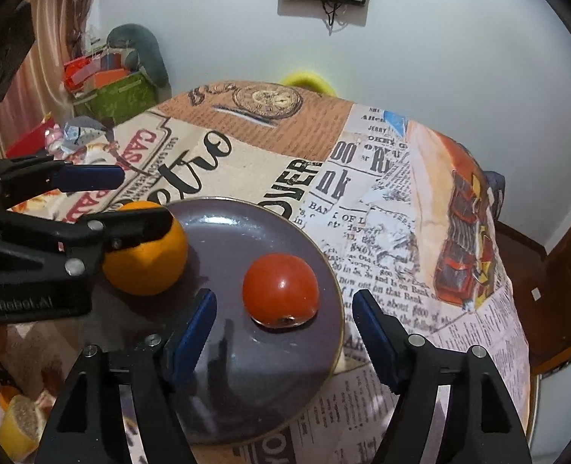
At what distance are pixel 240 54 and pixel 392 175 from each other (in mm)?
1133

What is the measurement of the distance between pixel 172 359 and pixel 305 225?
180 mm

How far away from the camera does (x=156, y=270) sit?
0.410 feet

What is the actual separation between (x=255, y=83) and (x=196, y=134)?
0.21 m

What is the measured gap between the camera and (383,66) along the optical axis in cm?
80.1

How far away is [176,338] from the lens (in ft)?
0.23

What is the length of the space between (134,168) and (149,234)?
0.23 meters

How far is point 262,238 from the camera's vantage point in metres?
0.19

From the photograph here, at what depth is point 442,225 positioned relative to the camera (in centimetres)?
21.7

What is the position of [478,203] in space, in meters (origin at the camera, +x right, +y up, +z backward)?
(0.311, 0.047, -0.280)

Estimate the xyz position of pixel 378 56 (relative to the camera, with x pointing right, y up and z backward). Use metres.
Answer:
(0.421, 0.793, -0.772)

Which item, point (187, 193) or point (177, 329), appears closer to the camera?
point (177, 329)

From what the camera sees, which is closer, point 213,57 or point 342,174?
point 342,174

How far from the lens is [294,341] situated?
0.460ft

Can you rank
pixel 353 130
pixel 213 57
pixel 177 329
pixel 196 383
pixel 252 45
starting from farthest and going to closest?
pixel 213 57 → pixel 252 45 → pixel 353 130 → pixel 196 383 → pixel 177 329

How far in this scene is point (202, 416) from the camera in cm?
9.8

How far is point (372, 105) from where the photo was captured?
959 millimetres

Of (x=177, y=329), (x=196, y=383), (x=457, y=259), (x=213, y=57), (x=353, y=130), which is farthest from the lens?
(x=213, y=57)

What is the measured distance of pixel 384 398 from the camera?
0.12m

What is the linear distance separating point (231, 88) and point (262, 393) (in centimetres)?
47.1

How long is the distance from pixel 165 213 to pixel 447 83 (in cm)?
122.7

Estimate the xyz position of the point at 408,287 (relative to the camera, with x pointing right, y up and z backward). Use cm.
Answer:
(10.5, -4.7, -17.7)

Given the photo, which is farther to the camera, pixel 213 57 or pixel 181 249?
pixel 213 57
